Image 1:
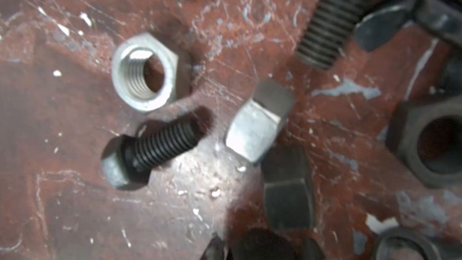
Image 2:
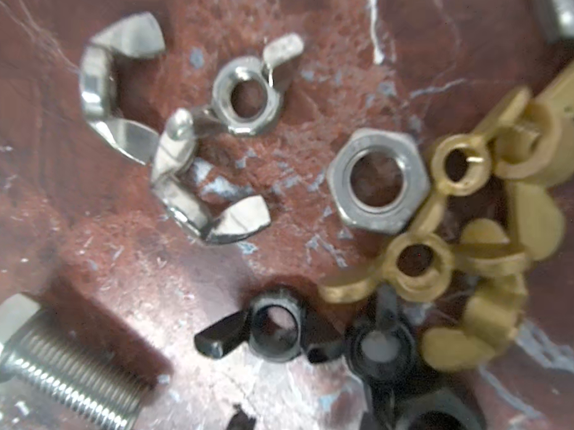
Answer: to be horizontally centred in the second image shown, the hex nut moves left.
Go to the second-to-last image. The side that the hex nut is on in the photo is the left.
